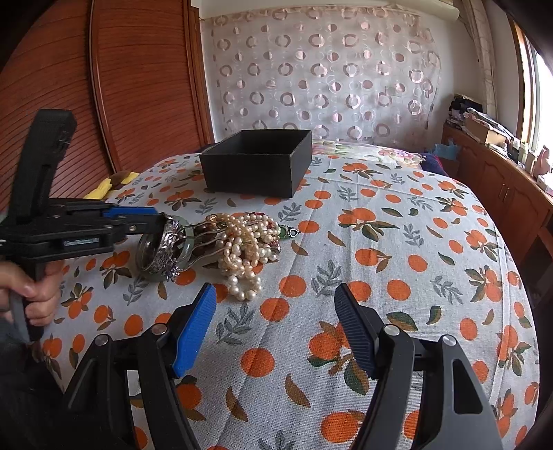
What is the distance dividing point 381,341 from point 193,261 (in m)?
0.168

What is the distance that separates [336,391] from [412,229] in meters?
0.181

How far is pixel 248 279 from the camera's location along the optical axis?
16.6cm

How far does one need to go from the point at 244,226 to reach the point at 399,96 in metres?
2.128

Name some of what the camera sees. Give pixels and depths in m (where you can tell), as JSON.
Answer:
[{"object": "pearls", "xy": [247, 242], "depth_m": 0.170}, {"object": "ornate silver bangle", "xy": [162, 251]}]

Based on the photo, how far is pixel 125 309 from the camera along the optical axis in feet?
0.489

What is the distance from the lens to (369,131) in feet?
5.798

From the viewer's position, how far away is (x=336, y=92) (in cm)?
162.6

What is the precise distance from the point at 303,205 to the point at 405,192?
15.2 cm

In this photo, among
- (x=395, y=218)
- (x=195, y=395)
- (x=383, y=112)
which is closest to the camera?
(x=195, y=395)

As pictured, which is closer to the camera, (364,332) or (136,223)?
(364,332)

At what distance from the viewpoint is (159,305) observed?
15.3 cm

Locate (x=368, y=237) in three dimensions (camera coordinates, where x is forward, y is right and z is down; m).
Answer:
(0.196, 0.091, 0.004)

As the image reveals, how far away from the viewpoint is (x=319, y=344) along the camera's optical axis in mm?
124

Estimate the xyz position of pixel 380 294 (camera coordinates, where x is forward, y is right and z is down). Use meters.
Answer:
(0.146, 0.081, 0.047)

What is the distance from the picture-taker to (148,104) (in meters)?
0.797

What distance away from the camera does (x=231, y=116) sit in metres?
2.057

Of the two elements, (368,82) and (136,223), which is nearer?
(136,223)
